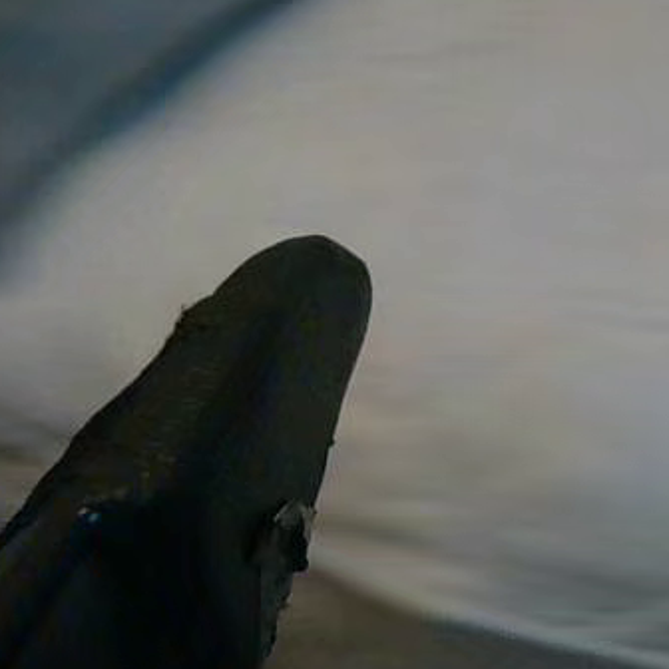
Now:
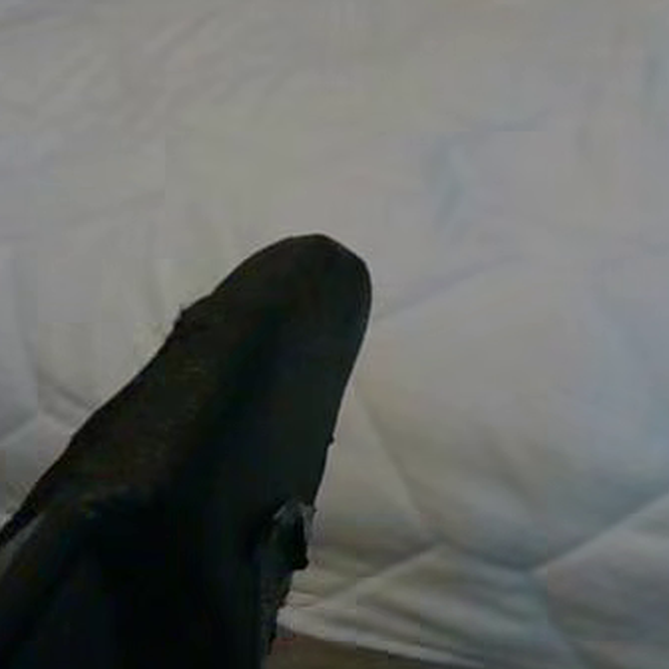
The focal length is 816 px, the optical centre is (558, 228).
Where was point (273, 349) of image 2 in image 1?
on the gripper
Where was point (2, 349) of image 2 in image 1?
out of view
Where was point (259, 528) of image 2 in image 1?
on the gripper
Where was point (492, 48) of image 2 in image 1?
out of view
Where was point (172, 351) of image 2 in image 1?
on the gripper
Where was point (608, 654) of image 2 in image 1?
out of view
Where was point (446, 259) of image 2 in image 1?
out of view
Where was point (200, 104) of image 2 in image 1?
out of view
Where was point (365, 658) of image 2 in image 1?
out of view
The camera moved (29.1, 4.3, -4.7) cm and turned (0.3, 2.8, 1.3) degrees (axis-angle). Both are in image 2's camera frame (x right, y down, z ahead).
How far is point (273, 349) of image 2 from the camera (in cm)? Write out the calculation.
In image 1: it moves with the camera, so can't triangulate
Depth ≈ 7.4 cm
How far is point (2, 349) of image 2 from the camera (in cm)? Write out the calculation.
In image 1: out of view, so can't triangulate
Depth ≈ 36.0 cm
